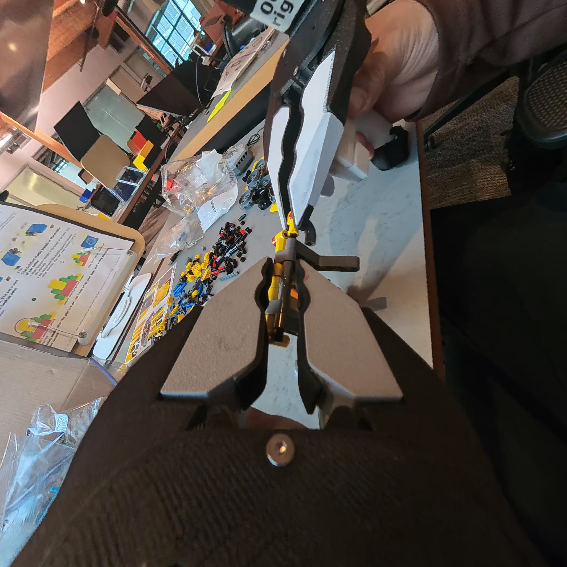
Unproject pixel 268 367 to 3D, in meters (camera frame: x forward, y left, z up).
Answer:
(0.219, 0.014, -0.077)

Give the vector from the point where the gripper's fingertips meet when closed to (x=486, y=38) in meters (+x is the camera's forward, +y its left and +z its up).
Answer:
(0.012, -0.141, 0.154)

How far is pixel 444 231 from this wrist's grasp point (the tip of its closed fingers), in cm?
23.2

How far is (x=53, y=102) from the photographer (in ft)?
16.116

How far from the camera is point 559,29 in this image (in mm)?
162

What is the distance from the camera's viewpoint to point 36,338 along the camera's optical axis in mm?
430

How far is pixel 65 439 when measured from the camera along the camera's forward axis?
0.334m

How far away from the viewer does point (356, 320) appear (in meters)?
0.089

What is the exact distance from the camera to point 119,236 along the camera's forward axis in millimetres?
557

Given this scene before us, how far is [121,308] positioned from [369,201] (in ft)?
2.122

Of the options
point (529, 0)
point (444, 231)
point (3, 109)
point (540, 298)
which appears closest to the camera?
point (529, 0)

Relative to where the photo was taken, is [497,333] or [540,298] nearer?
[540,298]

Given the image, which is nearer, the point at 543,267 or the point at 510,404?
the point at 543,267

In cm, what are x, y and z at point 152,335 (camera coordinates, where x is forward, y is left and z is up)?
(42.7, 23.6, -9.4)

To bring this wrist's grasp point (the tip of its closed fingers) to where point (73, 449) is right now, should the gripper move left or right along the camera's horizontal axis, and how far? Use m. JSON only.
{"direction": "left", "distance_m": 0.293}

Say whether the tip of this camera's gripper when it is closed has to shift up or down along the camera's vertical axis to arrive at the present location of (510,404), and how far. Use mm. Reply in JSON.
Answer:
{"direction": "down", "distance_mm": 145}

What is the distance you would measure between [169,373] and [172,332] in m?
0.018

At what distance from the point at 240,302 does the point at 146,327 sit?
451 millimetres

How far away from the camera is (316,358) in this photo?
7.4 cm

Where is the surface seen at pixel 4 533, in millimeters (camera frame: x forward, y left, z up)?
(223, 262, -235)

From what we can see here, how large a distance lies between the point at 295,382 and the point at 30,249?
2.027 ft

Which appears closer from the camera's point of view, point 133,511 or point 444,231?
point 133,511

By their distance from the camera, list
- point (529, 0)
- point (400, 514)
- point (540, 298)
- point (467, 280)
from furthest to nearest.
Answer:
point (467, 280), point (540, 298), point (529, 0), point (400, 514)

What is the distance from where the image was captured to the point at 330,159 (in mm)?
141

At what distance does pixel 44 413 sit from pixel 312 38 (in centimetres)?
57.0

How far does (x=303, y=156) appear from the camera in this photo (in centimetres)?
14.1

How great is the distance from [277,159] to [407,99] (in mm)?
120
